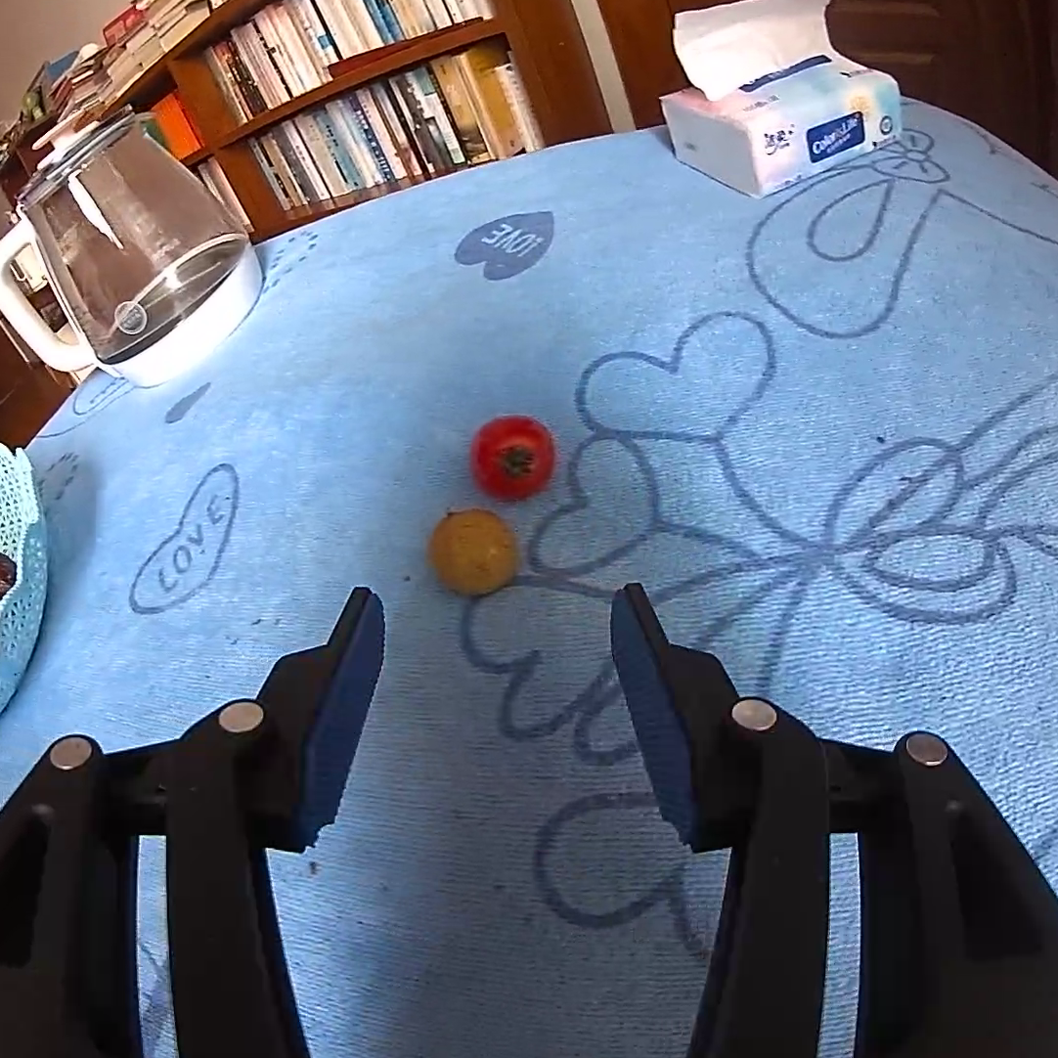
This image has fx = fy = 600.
Query: The spot occupied by the white-and-blue tissue box seen at (776, 108) is where the dark brown fruit seen at (0, 571) needs to end up; what move in the camera's left/right, up/down and forward/back directions gets it there? Answer in mm. Use signs: + is right and down and forward.
Result: (+407, -243, +27)
Query: Would a person carrying the red fruit seen at (510, 452) over to the white-and-blue tissue box seen at (776, 108) have to move it toward the right or the left side of the photo?
Result: right
Query: If the fingers spread to 10 mm, is the red fruit seen at (510, 452) too wide for them? Reply YES or NO.
Result: YES
Query: In the image, to move the white-and-blue tissue box seen at (776, 108) to the red fruit seen at (510, 452), is the direction down or up?
Result: down
